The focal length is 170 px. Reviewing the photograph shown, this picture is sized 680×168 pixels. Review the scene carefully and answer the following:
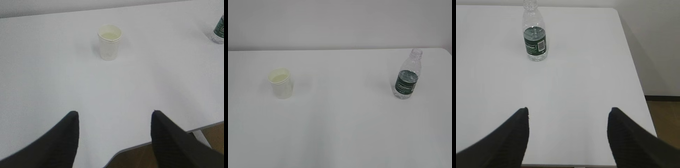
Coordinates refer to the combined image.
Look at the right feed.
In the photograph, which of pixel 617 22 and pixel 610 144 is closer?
pixel 610 144

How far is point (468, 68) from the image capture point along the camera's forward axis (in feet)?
1.578

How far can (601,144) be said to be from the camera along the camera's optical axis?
0.358 meters

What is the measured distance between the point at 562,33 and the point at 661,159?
57.3 centimetres

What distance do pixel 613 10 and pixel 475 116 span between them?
62.1 cm

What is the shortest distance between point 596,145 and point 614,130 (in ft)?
0.915

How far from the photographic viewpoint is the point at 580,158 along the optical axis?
0.340 m

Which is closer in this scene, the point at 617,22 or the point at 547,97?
the point at 547,97

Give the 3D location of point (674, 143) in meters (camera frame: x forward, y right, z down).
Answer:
(1.136, 0.695, 0.434)

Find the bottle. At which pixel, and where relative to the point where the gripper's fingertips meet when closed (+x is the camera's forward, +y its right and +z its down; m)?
(534,34), offset (0.319, -0.085, -0.135)

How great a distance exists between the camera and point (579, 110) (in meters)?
0.408

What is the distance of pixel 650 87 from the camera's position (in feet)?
3.927

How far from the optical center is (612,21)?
2.144 ft

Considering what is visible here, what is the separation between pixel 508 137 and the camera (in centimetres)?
8.3

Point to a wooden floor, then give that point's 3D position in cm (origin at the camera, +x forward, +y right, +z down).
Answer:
(666, 118), at (124.9, 70.2, 29.6)

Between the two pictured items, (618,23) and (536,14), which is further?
(618,23)

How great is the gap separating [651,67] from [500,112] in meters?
0.910

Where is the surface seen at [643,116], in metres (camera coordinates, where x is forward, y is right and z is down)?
(0.401, 0.174, 0.091)

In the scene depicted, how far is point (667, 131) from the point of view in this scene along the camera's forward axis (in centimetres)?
118.8
